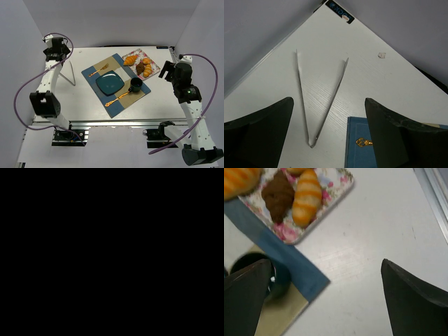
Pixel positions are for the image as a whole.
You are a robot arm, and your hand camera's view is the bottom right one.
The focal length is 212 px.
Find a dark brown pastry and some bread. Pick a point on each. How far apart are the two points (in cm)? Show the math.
Dark brown pastry: pixel (277, 195), depth ≈ 44.2 cm
Bread: pixel (241, 173), depth ≈ 46.0 cm
Difference across the image ≈ 10.0 cm
Depth difference = 46.0 − 44.2 = 1.8 cm
Distance = √(difference across the image² + depth difference²) = √(10.0² + 1.8²) = 10.2 cm
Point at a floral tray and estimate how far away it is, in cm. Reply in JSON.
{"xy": [342, 181], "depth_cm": 48.1}
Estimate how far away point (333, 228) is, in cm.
45.7
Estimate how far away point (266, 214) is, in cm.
48.5
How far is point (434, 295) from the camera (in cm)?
8.6
